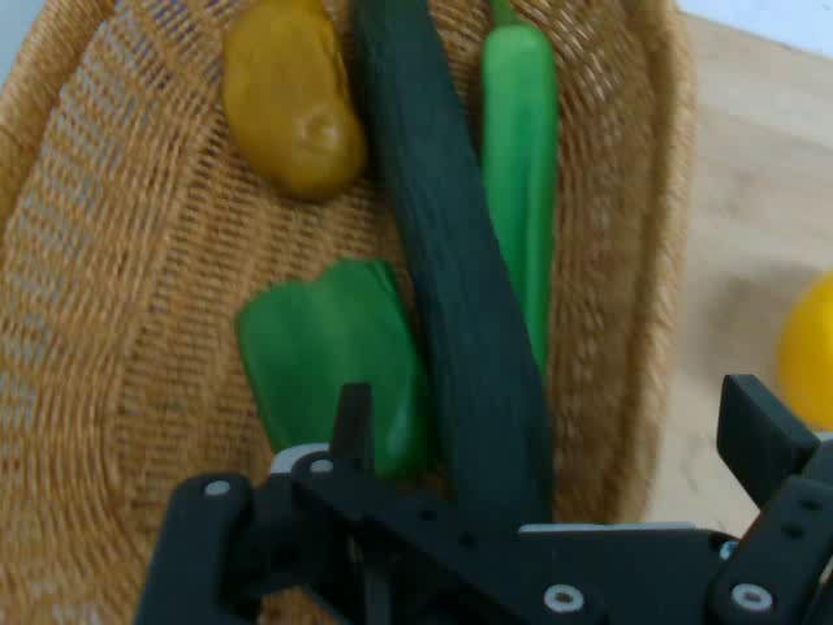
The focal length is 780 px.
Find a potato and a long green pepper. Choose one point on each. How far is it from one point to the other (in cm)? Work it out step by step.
Potato: at (289, 98), depth: about 32.9 cm
Long green pepper: at (521, 171), depth: about 31.6 cm
Gap in the image plane: about 10.0 cm
Depth gap = 32.9 - 31.6 = 1.3 cm
Total distance = sqrt(gap in the image plane^2 + depth gap^2) = sqrt(10.0^2 + 1.3^2) = 10.1 cm
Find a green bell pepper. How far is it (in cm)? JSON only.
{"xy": [332, 358], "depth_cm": 28.0}
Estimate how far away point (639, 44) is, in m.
0.323
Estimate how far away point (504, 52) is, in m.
0.334
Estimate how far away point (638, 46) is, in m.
0.324
